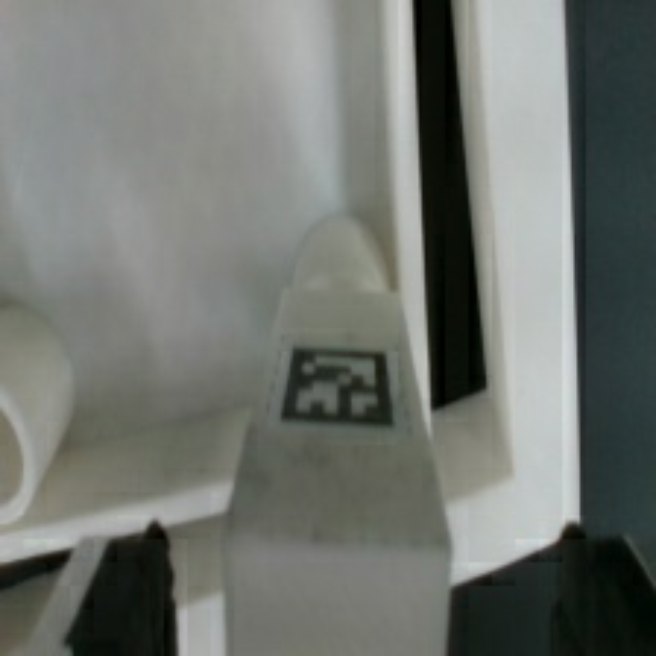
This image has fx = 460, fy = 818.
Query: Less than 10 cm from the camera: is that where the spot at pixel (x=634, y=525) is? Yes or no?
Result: no
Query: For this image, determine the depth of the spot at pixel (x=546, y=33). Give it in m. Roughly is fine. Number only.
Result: 0.11
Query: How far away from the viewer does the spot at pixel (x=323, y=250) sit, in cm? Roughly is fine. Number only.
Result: 14
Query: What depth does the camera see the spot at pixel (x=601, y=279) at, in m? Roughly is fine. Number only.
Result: 0.16
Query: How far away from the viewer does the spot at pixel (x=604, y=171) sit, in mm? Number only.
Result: 151
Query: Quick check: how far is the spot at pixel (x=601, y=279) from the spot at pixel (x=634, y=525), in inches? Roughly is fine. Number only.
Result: 3
